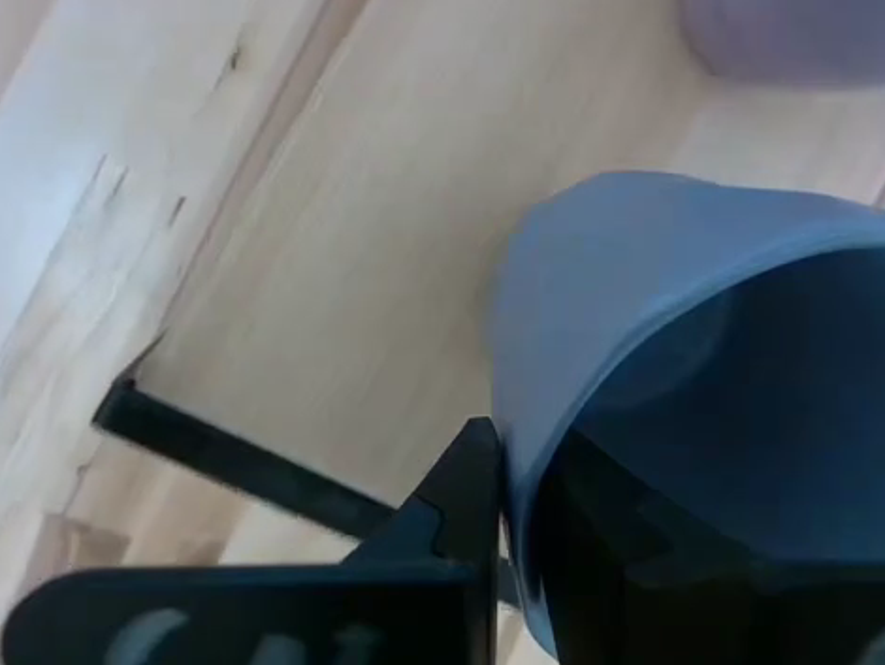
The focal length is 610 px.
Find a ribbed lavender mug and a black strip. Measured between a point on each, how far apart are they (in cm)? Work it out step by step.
Ribbed lavender mug: at (780, 341), depth ~ 14.4 cm
Black strip: at (132, 417), depth ~ 13.3 cm
Offset in the image plane ~ 14.9 cm
Depth offset = 14.4 - 13.3 = 1.1 cm
Total distance = sqrt(offset in the image plane**2 + depth offset**2) = sqrt(14.9**2 + 1.1**2) = 14.9 cm
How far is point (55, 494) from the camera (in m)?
0.288
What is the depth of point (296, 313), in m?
0.169
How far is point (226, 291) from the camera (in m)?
0.162
